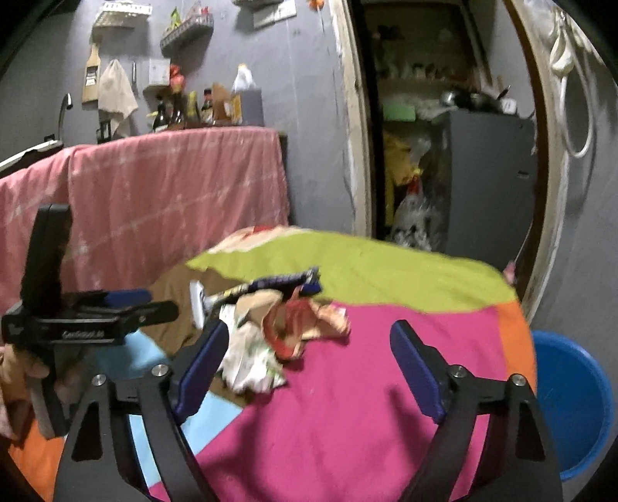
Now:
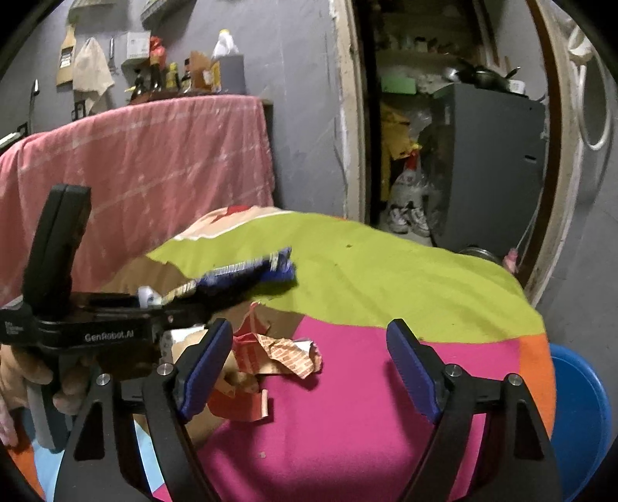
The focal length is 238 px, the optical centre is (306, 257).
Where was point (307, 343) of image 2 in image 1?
[341, 309]
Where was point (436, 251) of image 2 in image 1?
[431, 255]
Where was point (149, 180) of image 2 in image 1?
[186, 200]
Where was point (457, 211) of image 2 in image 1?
[456, 230]
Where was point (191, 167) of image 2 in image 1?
[221, 190]
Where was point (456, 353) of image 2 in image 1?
[448, 318]
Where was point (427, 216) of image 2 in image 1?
[430, 238]
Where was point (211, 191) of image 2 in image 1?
[237, 213]
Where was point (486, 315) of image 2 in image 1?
[469, 292]
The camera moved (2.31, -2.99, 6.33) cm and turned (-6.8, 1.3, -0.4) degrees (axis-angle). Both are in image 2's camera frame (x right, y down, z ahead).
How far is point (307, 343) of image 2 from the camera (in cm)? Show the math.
In image 1: (341, 309)
Lens distortion: small
Corrected for the turn = (341, 309) rotated by (6.8, -1.3, 0.4) degrees = (335, 280)
Parallax in y = 280 - 343 = -63 px
Pixels from centre = 280 - 257 = 23 px
Depth = (focal length * move down - pixels from centre * move ahead) / parallax = (238 * (-2.99) - 23 * 6.33) / (-63) = (-711.62 - 145.59) / (-63) = -857.21 / (-63) = 13.6 cm
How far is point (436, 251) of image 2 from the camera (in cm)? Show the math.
In image 1: (431, 255)
Lens distortion: too large to triangulate
Depth: about 23.0 cm
